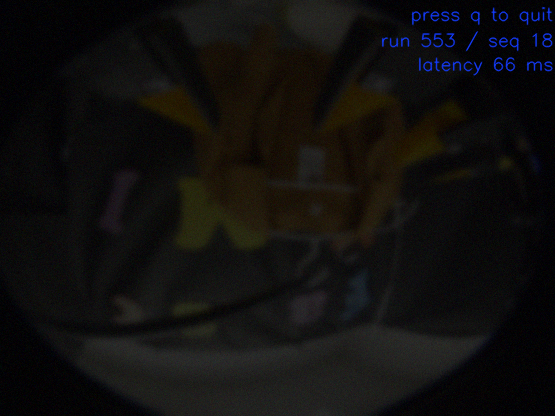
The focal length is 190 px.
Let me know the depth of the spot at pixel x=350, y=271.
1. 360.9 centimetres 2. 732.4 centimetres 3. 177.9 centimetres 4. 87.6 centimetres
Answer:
4. 87.6 centimetres
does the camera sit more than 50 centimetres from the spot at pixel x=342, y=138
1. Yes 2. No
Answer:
2. No
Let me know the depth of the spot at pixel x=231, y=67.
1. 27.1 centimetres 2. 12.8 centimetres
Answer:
1. 27.1 centimetres
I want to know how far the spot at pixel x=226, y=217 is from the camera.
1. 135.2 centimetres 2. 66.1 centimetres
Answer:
2. 66.1 centimetres
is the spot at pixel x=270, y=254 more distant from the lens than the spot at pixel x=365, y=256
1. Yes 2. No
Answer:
2. No
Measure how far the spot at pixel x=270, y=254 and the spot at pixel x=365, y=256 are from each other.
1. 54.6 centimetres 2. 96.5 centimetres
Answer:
1. 54.6 centimetres
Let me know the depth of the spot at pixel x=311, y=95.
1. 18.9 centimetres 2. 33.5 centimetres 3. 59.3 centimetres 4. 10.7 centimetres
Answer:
2. 33.5 centimetres
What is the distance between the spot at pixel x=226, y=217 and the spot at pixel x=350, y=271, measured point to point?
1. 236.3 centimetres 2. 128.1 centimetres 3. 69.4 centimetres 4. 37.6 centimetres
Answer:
3. 69.4 centimetres
